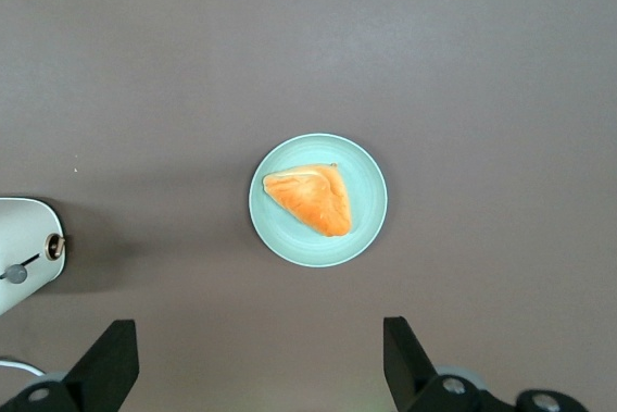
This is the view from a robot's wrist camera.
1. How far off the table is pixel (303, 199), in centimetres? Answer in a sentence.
It's 4.5 cm up.
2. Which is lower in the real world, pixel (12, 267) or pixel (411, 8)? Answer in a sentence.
It's pixel (411, 8).
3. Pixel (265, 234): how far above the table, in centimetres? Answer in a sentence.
Its height is 1.9 cm.
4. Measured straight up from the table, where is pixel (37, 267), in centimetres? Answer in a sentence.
It's 8.2 cm up.
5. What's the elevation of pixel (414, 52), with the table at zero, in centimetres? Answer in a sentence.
Its height is 0.0 cm.
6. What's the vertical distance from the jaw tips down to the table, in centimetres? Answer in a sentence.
The tips are 47.3 cm up.
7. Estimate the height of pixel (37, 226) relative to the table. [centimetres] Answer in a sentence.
It's 6.2 cm up.
